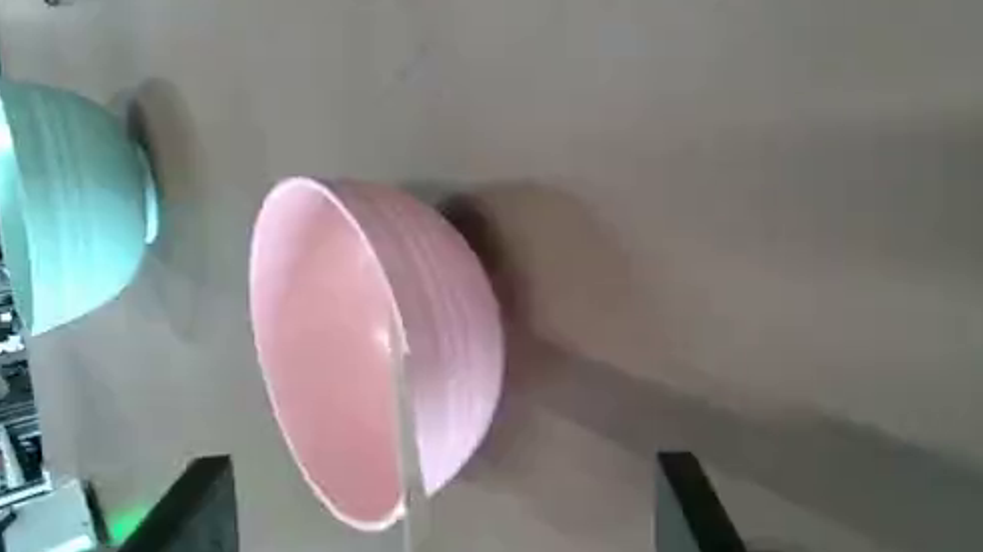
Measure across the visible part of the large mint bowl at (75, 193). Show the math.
Physical size ≈ 16.6 cm
Opposite edges: (55, 88), (95, 308)
Size in the image = sqrt((95 - 55)^2 + (308 - 88)^2) = 224 px
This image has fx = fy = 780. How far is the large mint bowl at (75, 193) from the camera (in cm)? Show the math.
Depth = focal length * physical size / size in the image = 780 * 16.6 / 224 = 57.8 cm
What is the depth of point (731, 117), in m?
0.188
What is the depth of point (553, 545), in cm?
26.7
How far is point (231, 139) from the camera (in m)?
0.465
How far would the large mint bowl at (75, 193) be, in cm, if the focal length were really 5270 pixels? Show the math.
Depth = focal length * physical size / size in the image = 5270 * 16.6 / 224 = 390.5 cm
